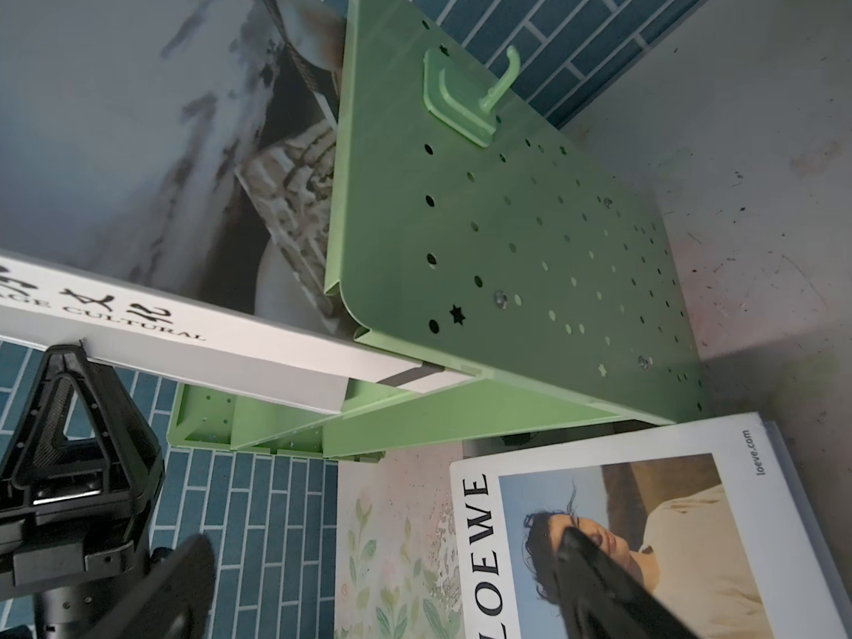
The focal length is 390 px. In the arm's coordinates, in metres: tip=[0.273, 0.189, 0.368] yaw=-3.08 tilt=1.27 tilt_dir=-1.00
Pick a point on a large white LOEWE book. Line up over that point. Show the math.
Large white LOEWE book: at (686, 500)
Where the gripper would land: (779, 554)
Offset right in the image ~ -0.037 m
Offset up in the image ~ 0.031 m
Image right, in the arm's axes = (cos(yaw), sin(yaw)) = (cos(-3.08), sin(-3.08)) = (-0.998, -0.062)
Image up, in the arm's axes = (-sin(yaw), cos(yaw)) = (0.062, -0.998)
Move = offset right * image right + offset up * image up = -0.037 * (-0.998, -0.062) + 0.031 * (0.062, -0.998) = (0.039, -0.029) m
Goal = tip + move = (0.273, 0.189) + (0.039, -0.029) = (0.312, 0.160) m
Distance to move = sqrt(0.039**2 + (-0.029)**2) = 0.049 m
Lined up before moving (within 0.02 m)? 0.049 >= 0.02, so no
